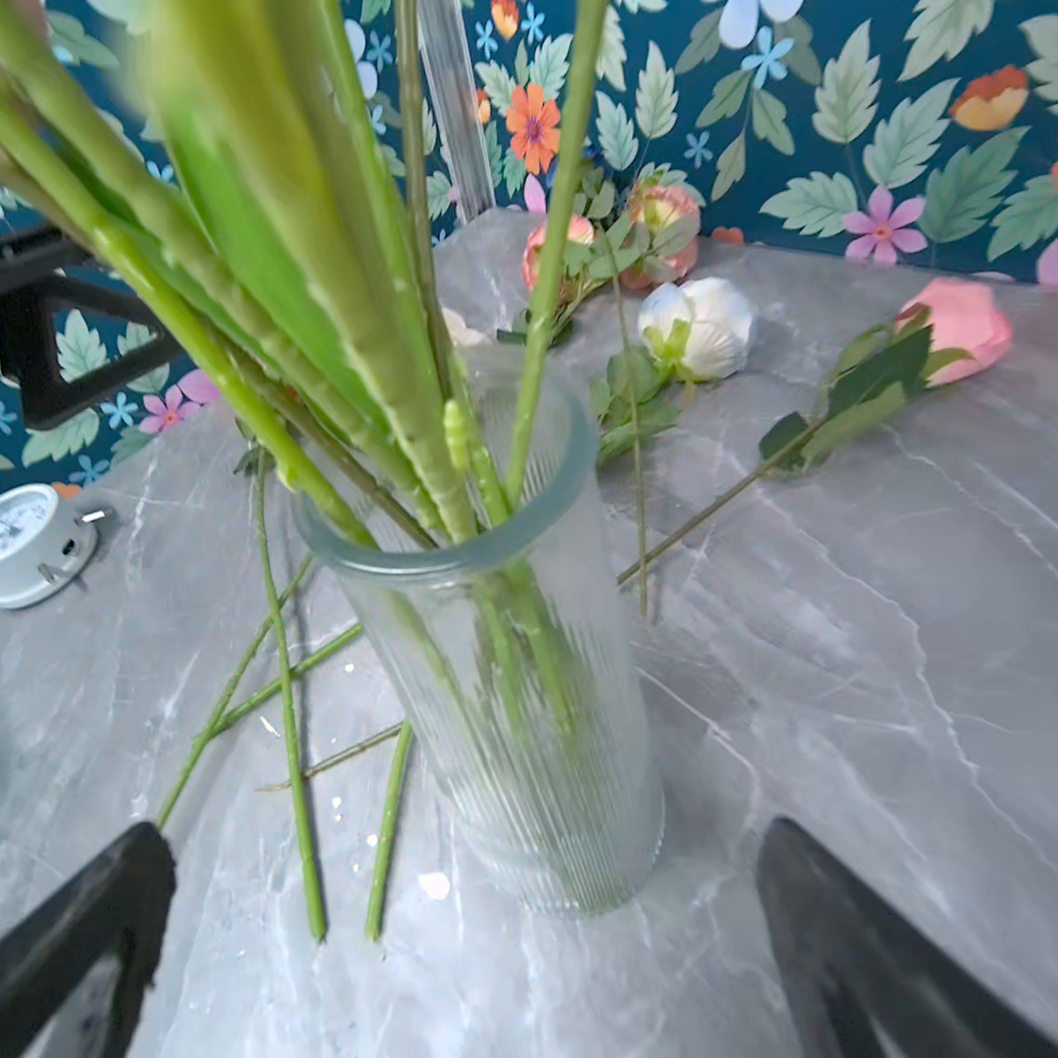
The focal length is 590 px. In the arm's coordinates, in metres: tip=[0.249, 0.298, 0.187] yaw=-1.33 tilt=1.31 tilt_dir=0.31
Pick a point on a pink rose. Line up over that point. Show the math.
Pink rose: pixel (968, 324)
Going straight down, the gripper lands at: (575, 1057)
Error right in the picture ~ 0.265 m
Error up in the picture ~ 0.276 m
Picture right, in the arm's axes = (cos(yaw), sin(yaw)) = (cos(-1.33), sin(-1.33)) = (0.238, -0.971)
Picture up, in the arm's axes = (-sin(yaw), cos(yaw)) = (0.971, 0.238)
Move = error right * picture right + error up * picture up = 0.265 * (0.238, -0.971) + 0.276 * (0.971, 0.238) = (0.331, -0.192) m
Target = tip + move = (0.249, 0.298) + (0.331, -0.192) = (0.580, 0.106) m
Distance to move = sqrt(0.331**2 + (-0.192)**2) = 0.383 m
Lined up already (within 0.02 m)? 0.383 >= 0.02, so no
